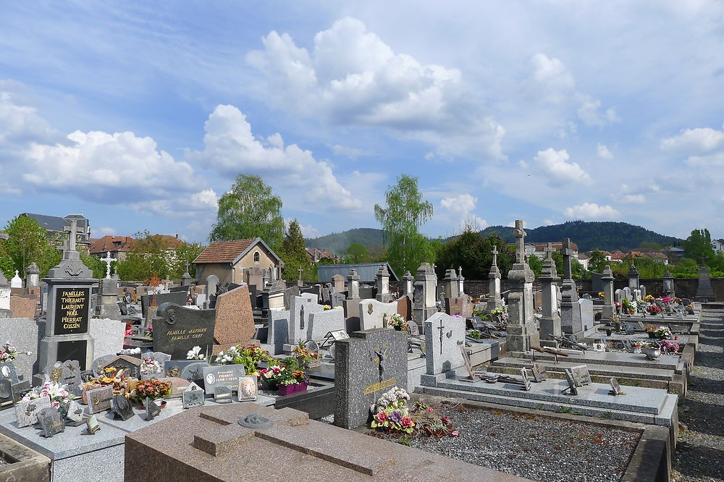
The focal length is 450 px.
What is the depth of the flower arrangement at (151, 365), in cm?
720.9
